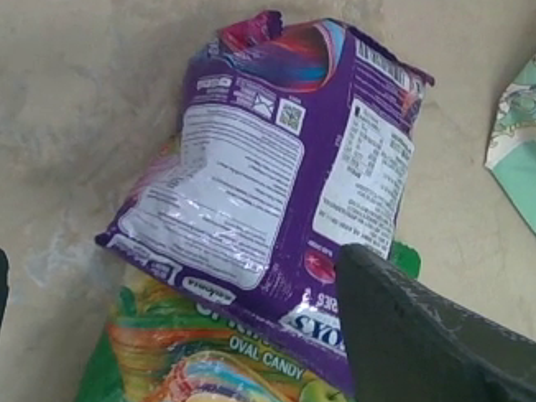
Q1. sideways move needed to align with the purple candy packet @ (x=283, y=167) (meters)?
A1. 0.04 meters right

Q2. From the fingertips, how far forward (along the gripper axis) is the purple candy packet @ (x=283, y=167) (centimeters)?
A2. 8 centimeters

